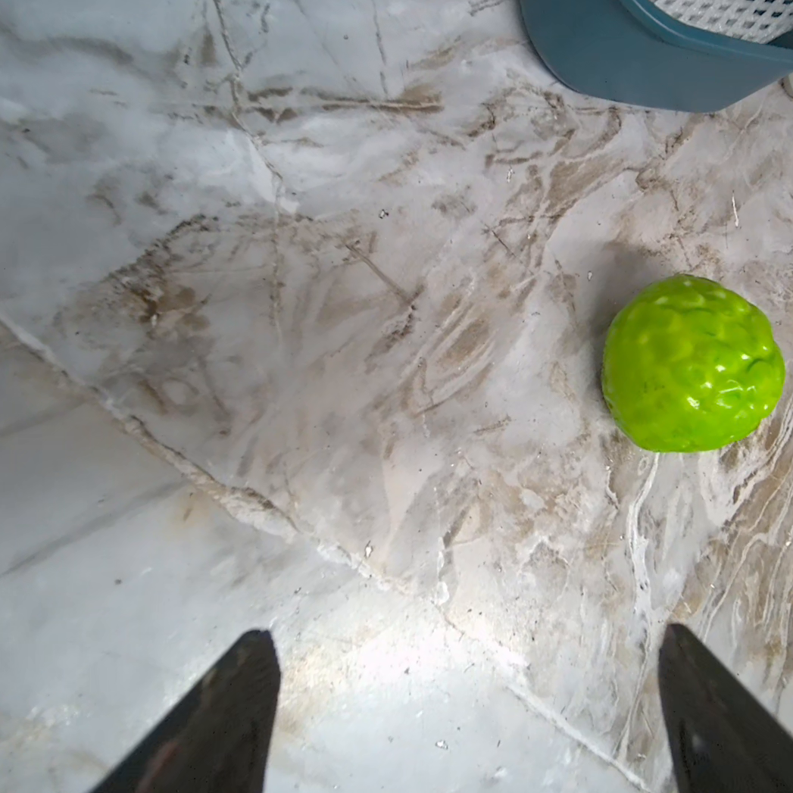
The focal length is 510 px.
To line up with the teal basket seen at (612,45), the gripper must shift right.
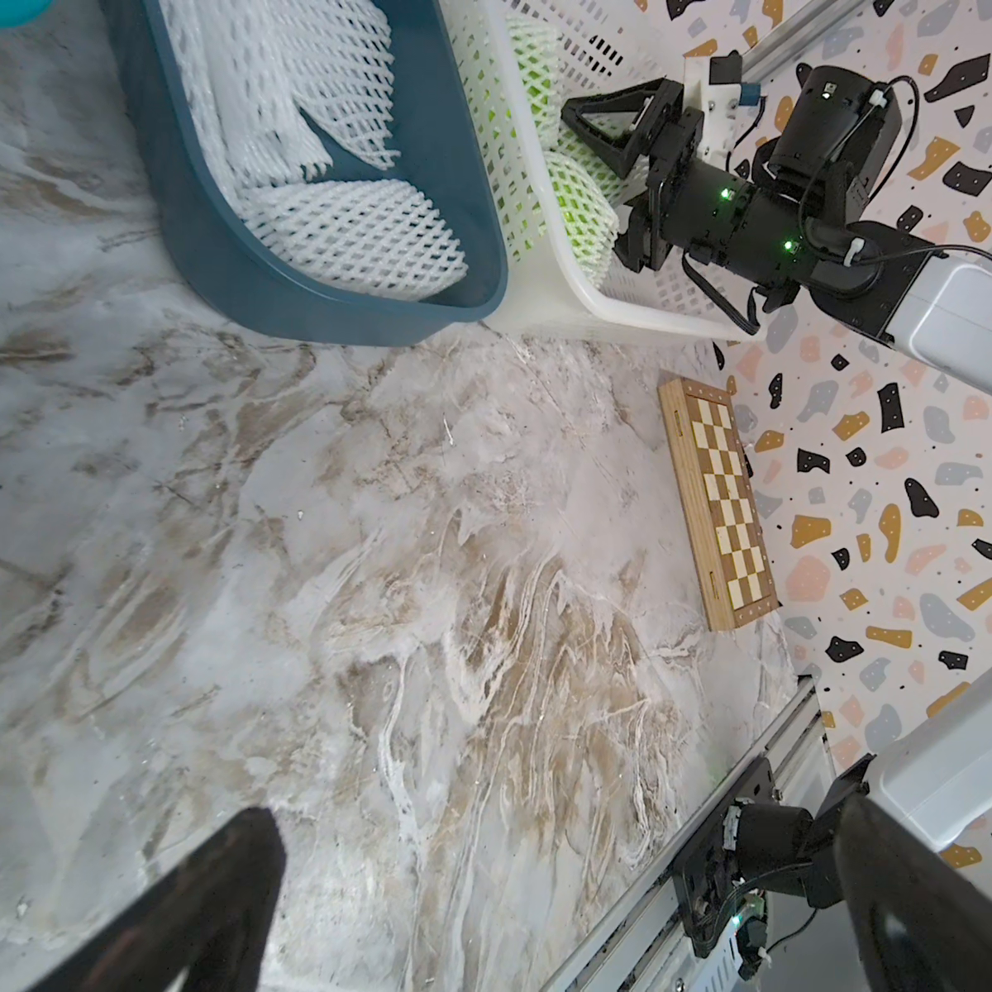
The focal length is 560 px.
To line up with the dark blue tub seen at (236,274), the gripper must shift left.
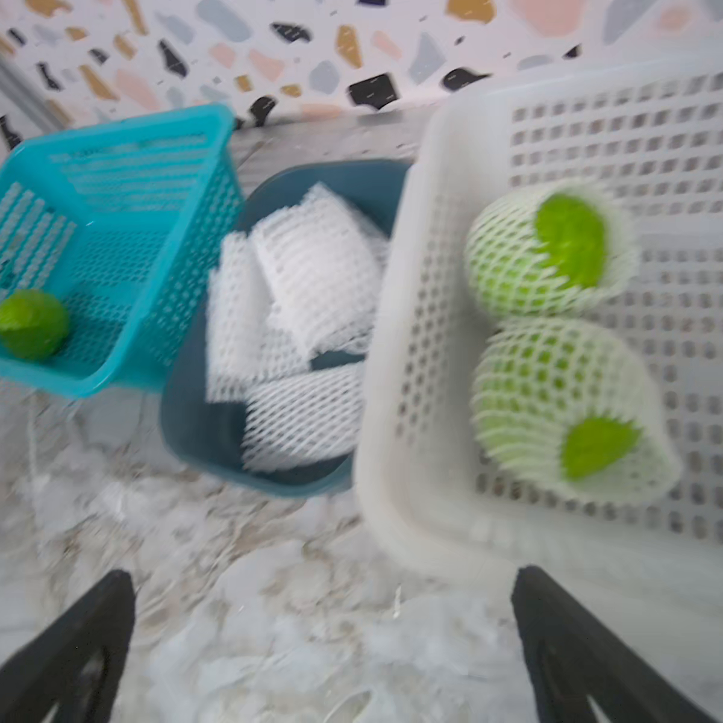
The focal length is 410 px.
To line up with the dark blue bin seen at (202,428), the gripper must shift left.
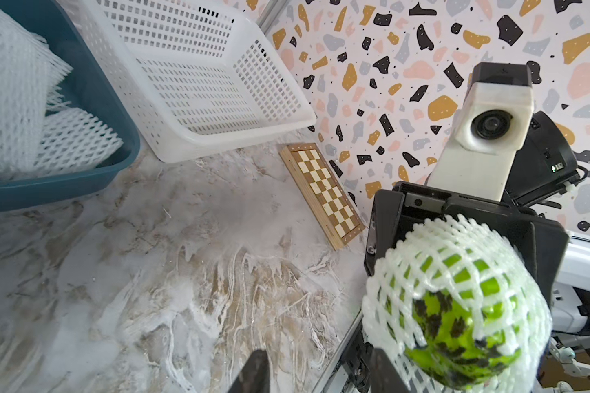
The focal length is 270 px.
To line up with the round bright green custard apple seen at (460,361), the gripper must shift right.
